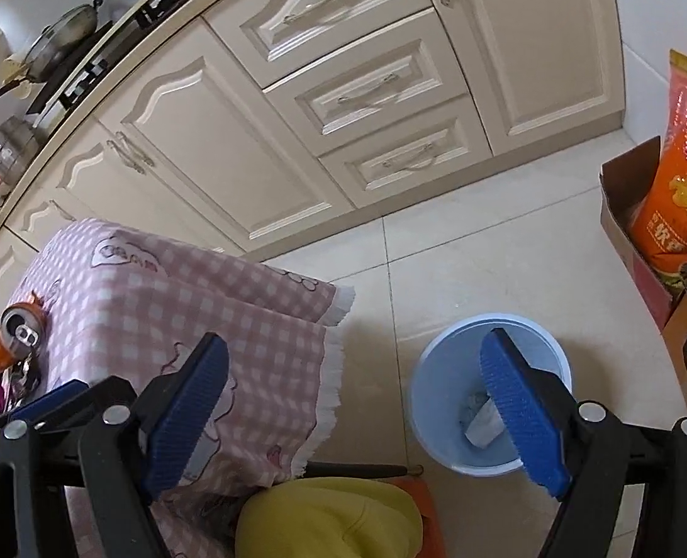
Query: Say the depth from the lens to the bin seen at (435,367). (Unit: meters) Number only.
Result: 0.610
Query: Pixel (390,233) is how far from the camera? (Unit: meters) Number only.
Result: 1.094
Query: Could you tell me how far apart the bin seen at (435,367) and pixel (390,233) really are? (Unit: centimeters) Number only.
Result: 55.6
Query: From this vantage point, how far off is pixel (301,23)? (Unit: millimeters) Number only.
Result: 628
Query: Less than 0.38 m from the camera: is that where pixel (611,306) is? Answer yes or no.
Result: no
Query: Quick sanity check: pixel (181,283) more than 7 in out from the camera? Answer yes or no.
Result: yes
